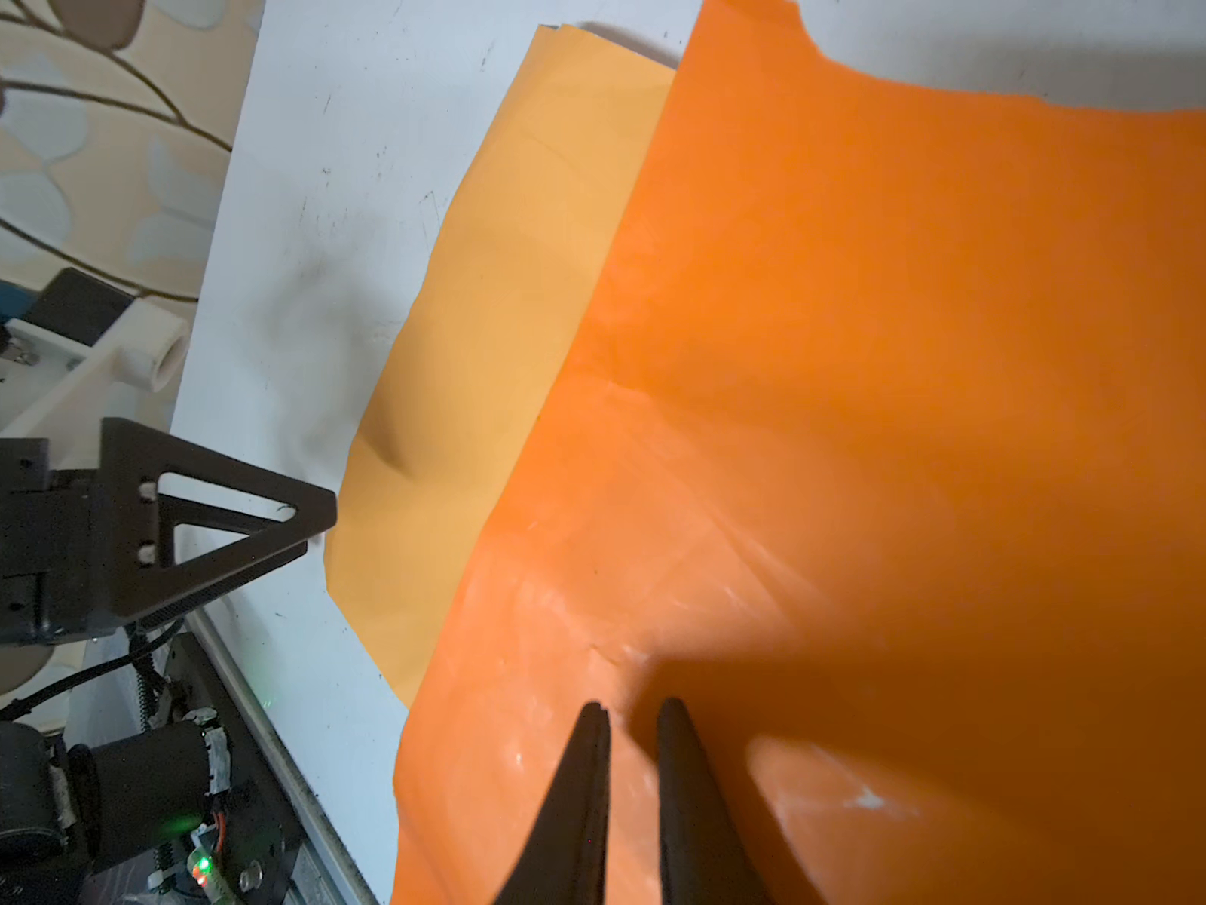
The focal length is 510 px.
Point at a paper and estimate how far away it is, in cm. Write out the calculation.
Position in the image: (534, 215)
Edge pixels: (358, 634), (608, 42)
Apparent size = √((608 - 358)² + (634 - 42)²) = 643 px
Actual size ≈ 29.3 cm
Depth = focal length × actual size / apparent size = 510 × 29.3 / 643 = 23.2 cm
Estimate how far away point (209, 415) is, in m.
0.406
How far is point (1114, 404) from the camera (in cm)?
6.3
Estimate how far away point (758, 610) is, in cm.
9.2
